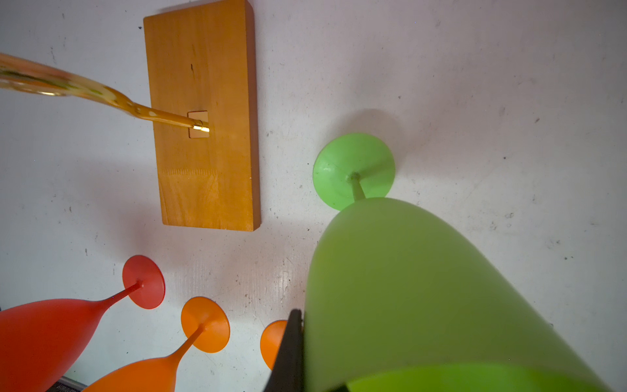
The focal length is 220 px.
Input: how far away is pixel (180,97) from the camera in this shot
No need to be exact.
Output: 24 centimetres.
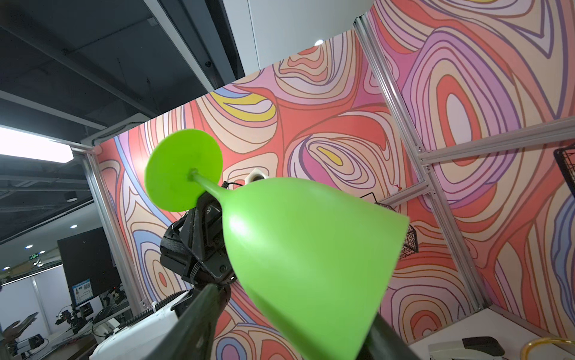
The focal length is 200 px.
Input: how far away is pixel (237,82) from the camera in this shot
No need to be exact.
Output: 70 centimetres.
